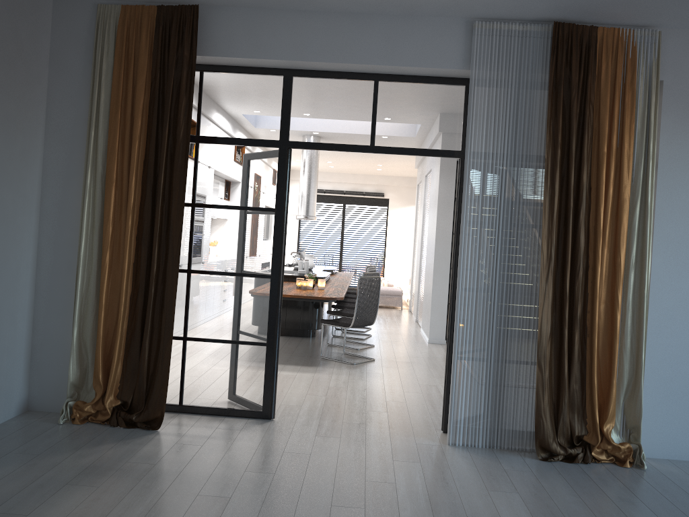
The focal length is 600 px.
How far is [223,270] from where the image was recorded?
4.61 m

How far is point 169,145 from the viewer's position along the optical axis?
170 inches

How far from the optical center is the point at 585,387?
13.7ft

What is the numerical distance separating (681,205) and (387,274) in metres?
12.9

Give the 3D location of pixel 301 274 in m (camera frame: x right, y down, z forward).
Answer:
(-0.61, 0.46, 8.54)

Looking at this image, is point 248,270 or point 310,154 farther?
point 310,154

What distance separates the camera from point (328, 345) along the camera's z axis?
8021 millimetres

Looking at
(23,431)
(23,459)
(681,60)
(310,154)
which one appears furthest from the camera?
(310,154)

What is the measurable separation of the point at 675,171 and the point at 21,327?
15.8ft

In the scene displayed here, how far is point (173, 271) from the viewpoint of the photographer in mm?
4220

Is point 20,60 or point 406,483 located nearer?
point 406,483

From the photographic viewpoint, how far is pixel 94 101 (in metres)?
4.35

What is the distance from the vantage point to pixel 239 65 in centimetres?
459

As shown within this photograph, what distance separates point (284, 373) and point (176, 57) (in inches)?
131

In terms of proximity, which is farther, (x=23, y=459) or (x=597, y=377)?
(x=597, y=377)

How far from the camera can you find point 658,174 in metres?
4.27

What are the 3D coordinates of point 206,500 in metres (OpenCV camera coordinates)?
(-0.73, 1.36, 3.14)

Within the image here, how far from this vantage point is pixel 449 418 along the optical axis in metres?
4.28

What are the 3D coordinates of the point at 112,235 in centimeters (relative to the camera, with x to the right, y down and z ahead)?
(-169, -5, 432)

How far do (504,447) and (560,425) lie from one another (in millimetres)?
433

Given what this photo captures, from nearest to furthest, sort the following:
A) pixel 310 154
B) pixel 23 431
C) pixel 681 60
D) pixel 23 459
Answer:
pixel 23 459
pixel 23 431
pixel 681 60
pixel 310 154

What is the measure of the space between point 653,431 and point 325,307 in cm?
544

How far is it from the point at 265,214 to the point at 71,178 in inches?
57.1
